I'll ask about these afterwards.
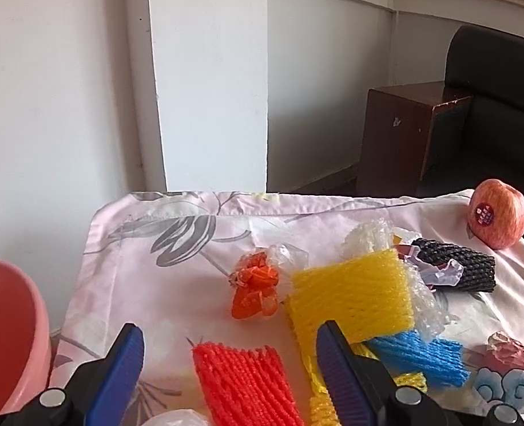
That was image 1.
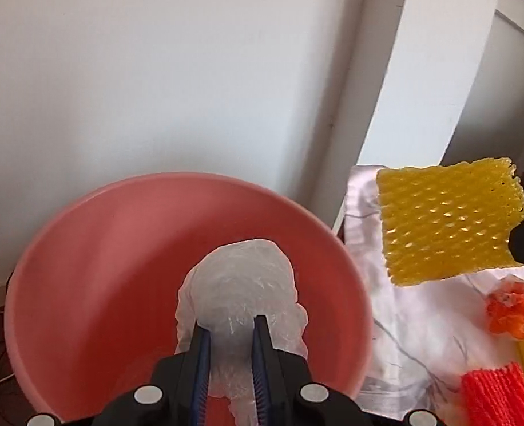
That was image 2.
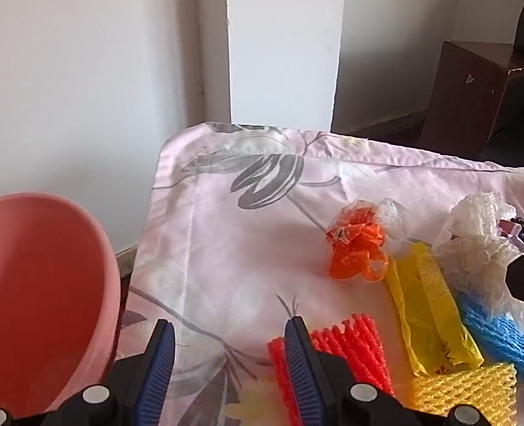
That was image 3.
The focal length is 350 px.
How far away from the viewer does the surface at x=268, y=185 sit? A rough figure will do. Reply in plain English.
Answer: The distance between the lens and the surface at x=268, y=185 is 32 centimetres.
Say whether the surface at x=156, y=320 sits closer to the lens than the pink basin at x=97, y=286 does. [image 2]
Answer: no
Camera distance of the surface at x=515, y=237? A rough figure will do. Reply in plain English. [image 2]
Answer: The distance between the lens and the surface at x=515, y=237 is 13 centimetres.
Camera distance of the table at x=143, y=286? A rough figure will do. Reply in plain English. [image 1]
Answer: The z-distance from the camera to the table at x=143, y=286 is 29 centimetres.
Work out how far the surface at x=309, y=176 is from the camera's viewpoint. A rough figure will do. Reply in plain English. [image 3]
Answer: The estimated depth of the surface at x=309, y=176 from the camera is 33 centimetres.
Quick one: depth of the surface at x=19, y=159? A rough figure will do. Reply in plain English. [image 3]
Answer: The camera depth at the surface at x=19, y=159 is 52 centimetres.
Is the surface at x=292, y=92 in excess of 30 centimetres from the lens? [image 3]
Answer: yes
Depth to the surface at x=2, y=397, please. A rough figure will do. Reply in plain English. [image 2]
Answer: Along the camera's viewing axis, the surface at x=2, y=397 is 50 centimetres out.
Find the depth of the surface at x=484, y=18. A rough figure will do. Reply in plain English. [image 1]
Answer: The surface at x=484, y=18 lies at roughly 104 centimetres from the camera.
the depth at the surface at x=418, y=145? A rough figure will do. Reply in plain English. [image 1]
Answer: The distance from the camera to the surface at x=418, y=145 is 78 centimetres.
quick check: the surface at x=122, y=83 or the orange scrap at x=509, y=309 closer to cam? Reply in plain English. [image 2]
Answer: Of the surface at x=122, y=83 and the orange scrap at x=509, y=309, the one in front from the camera's view is the orange scrap at x=509, y=309.
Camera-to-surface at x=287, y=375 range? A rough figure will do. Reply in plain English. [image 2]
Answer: In camera coordinates, the surface at x=287, y=375 has a depth of 8 centimetres.
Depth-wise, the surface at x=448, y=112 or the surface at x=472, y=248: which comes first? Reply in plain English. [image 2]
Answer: In the depth comparison of the surface at x=448, y=112 and the surface at x=472, y=248, the closer one is the surface at x=472, y=248.
